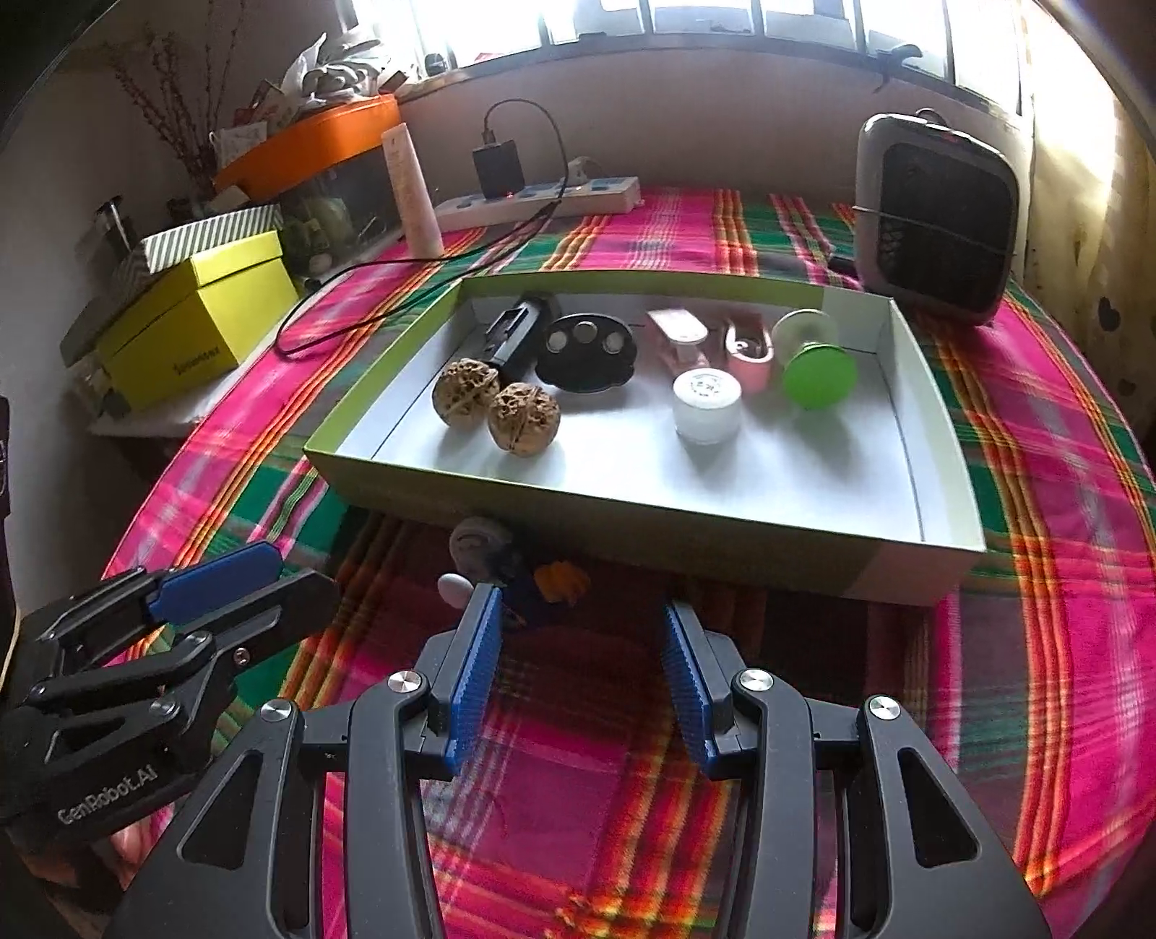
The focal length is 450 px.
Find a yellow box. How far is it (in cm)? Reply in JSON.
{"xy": [218, 298], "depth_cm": 29.9}
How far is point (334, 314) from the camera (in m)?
0.343
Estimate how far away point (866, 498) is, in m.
0.140
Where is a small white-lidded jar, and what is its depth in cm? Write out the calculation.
Location: (708, 412)
Edge pixels: (673, 406), (740, 406)
Span in the image = 740 - 673 = 67 px
True span ≈ 2.5 cm
Distance = focal length * true span / span in the image = 450 * 2.5 / 67 = 16.8 cm
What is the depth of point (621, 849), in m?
0.088
